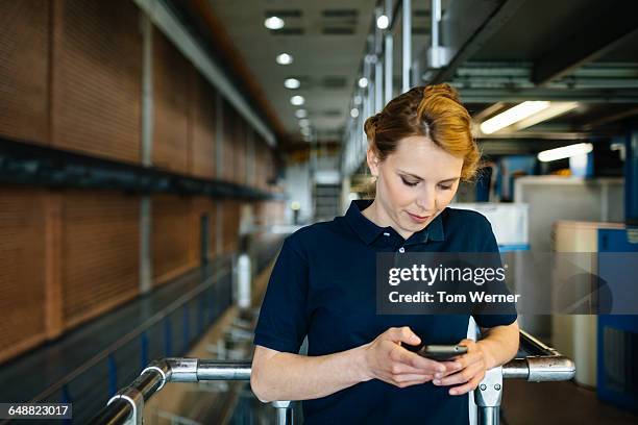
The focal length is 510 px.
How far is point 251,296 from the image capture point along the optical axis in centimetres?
1255

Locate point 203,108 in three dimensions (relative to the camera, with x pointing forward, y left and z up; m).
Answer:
(14.53, 3.31, 2.98)

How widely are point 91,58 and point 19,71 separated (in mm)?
1877

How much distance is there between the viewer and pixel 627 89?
219 cm

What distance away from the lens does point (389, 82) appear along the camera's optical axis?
3.86 meters

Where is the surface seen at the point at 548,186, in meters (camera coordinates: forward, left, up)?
(2.68, -1.22, 0.14)

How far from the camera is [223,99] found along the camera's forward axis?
16.9 meters

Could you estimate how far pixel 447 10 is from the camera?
7.68 feet

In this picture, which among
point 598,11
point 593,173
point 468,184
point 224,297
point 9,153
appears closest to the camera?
point 468,184

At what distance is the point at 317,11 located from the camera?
9.95m

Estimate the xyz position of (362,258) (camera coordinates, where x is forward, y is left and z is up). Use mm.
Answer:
(1218, -104, -112)

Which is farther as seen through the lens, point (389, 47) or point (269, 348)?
point (389, 47)

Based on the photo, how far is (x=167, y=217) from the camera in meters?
11.7

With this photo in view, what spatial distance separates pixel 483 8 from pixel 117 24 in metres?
8.19

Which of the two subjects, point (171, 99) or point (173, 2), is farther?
point (171, 99)

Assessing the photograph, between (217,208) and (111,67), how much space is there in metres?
8.84

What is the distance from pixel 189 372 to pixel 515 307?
0.91 metres

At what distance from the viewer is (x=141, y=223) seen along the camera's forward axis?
10.0 m

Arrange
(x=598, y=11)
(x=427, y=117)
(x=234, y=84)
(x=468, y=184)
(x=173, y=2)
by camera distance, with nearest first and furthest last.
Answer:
(x=427, y=117) → (x=468, y=184) → (x=598, y=11) → (x=173, y=2) → (x=234, y=84)

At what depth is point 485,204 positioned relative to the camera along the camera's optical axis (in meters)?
2.40

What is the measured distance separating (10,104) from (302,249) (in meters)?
5.82

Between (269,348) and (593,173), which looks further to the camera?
(593,173)

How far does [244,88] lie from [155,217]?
8059mm
